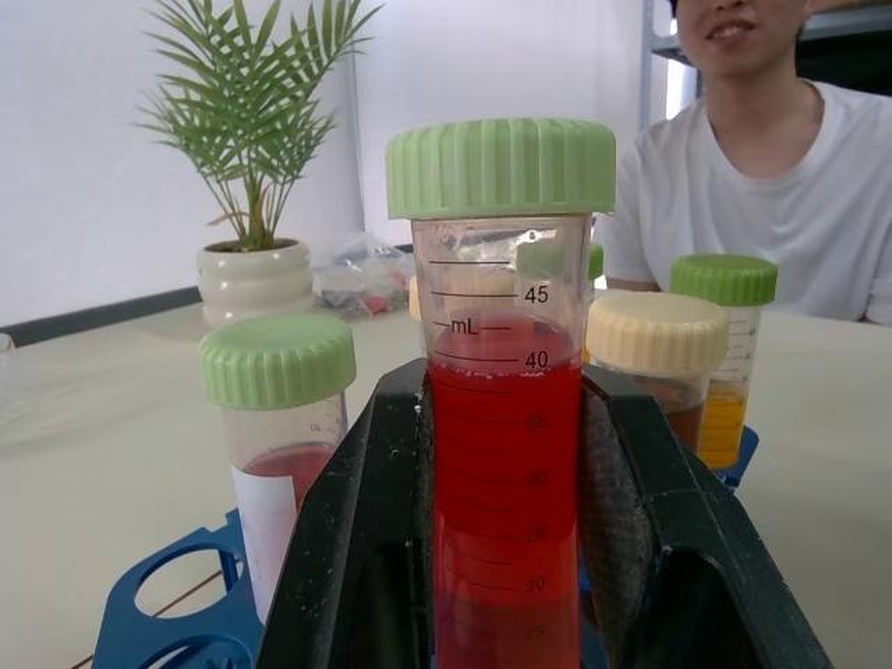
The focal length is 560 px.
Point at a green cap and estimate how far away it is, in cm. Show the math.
Location: (283, 361)
Edge pixels: (203, 370), (352, 353)
Apparent span = √((352 − 203)² + (370 − 353)²) = 150 px
Actual span ≈ 3.3 cm
Distance from the camera = focal length × actual span / apparent span = 560 × 3.3 / 150 = 12.3 cm
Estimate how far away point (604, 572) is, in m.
0.07
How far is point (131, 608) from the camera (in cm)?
14.9
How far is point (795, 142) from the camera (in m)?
0.70
